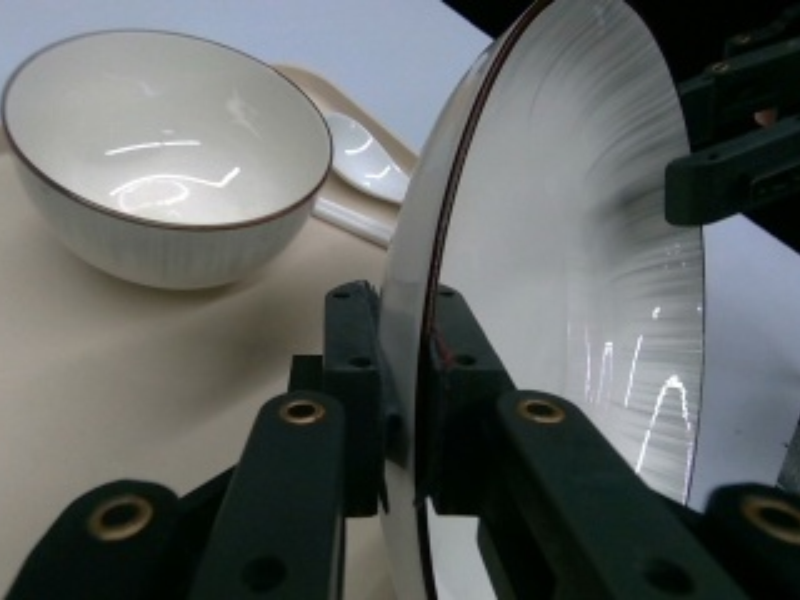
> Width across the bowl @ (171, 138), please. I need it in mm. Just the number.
107
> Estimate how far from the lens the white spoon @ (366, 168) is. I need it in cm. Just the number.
29.7
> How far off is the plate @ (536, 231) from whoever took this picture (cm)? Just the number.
18.3
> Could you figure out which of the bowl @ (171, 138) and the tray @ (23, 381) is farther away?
bowl
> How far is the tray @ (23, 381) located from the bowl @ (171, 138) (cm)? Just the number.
12.4
